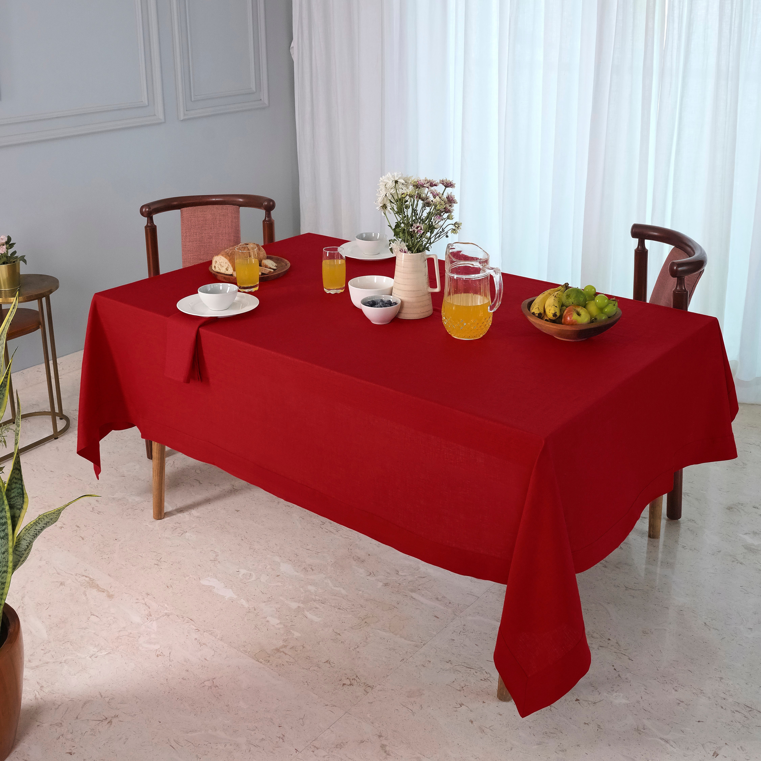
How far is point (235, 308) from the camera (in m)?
2.268
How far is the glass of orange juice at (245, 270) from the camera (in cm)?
239.5
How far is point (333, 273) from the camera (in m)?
2.367
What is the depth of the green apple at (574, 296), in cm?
195.5
